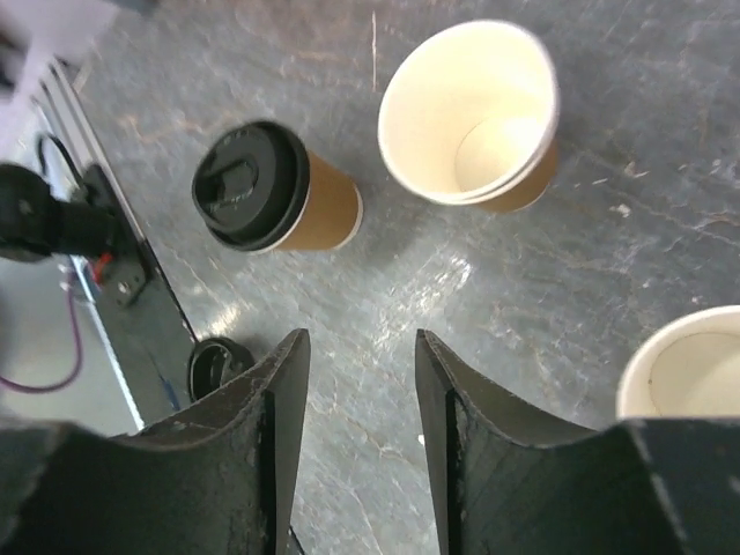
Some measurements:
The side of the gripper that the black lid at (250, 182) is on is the left.
